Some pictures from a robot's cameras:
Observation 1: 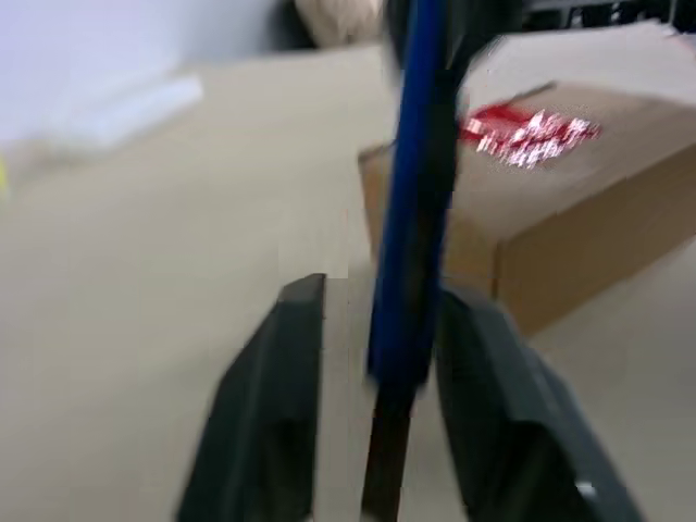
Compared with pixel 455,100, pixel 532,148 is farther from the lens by 117 millimeters.
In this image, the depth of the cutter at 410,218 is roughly 81 millimeters.
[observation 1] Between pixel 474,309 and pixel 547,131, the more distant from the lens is pixel 547,131.
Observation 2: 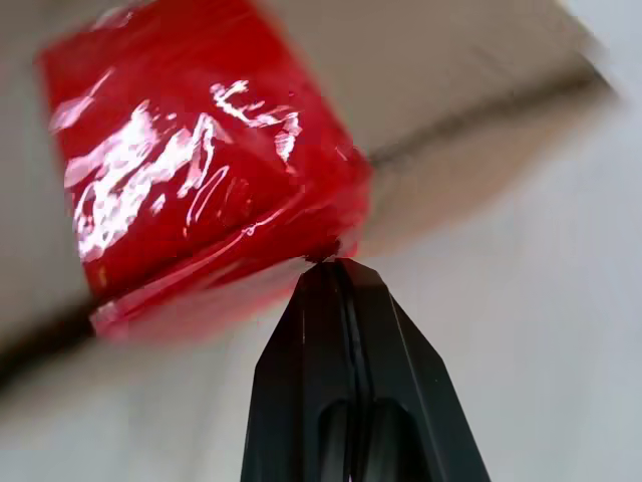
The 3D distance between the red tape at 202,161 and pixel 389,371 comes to 47 millimeters.
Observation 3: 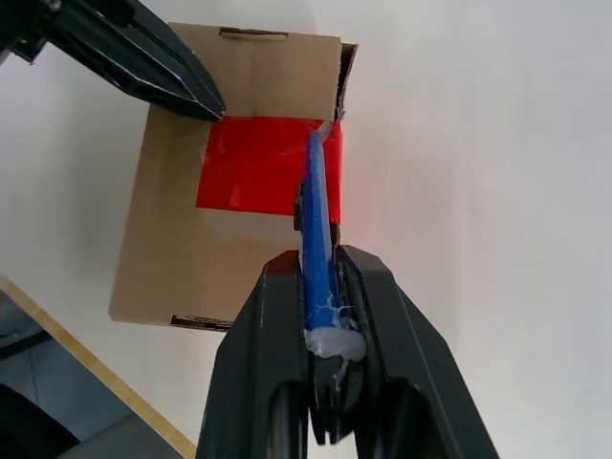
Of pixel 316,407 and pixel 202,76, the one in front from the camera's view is pixel 316,407.
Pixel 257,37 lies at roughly 182 millimeters from the camera.
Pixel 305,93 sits 176 millimeters from the camera.
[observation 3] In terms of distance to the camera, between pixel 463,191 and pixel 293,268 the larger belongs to pixel 463,191.
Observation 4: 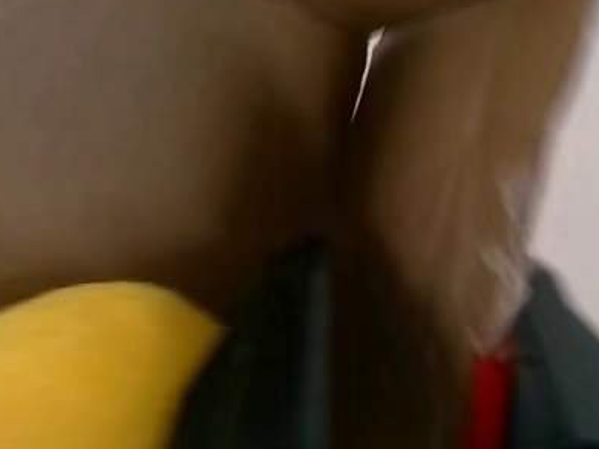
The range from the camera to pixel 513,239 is 65 millimeters.
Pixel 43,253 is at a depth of 87 millimeters.
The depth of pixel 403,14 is 96 millimeters.
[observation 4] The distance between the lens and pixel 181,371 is 73 millimeters.
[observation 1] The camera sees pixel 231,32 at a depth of 850 millimeters.
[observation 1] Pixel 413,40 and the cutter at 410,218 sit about 34 millimeters from each other.
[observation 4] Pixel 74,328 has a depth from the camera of 75 millimeters.
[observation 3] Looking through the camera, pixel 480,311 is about 211 millimeters away.
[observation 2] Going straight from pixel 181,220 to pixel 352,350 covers 36 millimeters.
